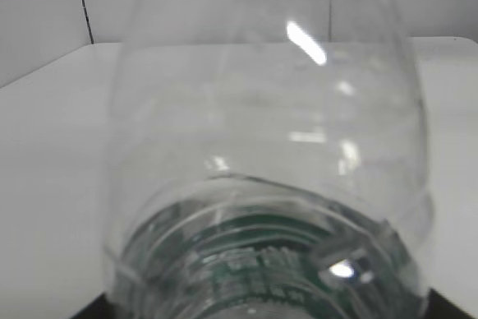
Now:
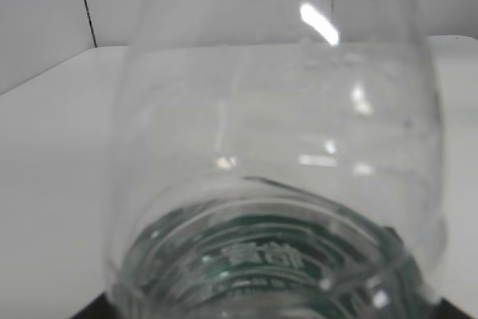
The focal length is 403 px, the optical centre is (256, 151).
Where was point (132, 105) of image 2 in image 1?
[129, 103]
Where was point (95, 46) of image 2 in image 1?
[92, 42]
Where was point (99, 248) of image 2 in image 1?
[97, 246]
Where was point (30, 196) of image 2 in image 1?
[27, 193]
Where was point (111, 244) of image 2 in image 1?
[109, 242]
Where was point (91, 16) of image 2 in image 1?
[88, 11]
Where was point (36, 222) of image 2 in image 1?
[33, 219]
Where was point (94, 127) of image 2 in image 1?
[91, 124]
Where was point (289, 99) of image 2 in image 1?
[287, 98]
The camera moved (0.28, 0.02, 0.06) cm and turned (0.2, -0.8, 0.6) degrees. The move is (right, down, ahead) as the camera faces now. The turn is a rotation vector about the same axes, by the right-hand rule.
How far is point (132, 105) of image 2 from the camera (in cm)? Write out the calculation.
Match in image 1: (129, 103)
Lens distortion: small
Corrected for the turn = (129, 103) rotated by (-0.2, 0.8, -0.6) degrees = (135, 106)
Disparity in x = 135 − 132 = 3 px, too small to triangulate
Depth by eye ≈ 42.0 cm
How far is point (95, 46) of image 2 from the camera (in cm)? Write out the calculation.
Match in image 1: (92, 42)
Lens distortion: small
Corrected for the turn = (92, 42) rotated by (-0.2, 0.8, -0.6) degrees = (98, 46)
Disparity in x = 98 − 95 = 3 px, too small to triangulate
Depth by eye ≈ 69.7 cm
